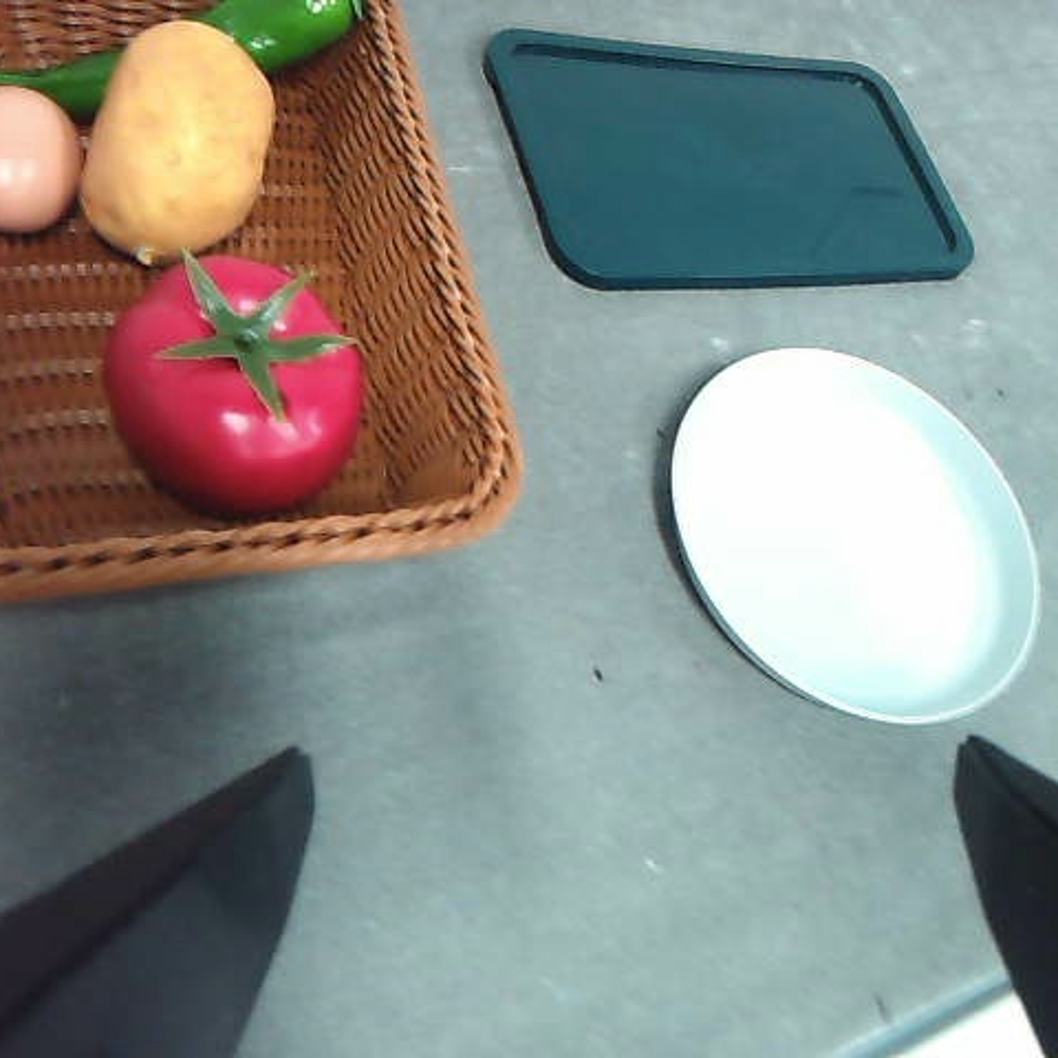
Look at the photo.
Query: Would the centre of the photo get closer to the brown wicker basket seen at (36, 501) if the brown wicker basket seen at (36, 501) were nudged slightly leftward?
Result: no
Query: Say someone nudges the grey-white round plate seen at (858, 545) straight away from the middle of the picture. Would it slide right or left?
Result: right
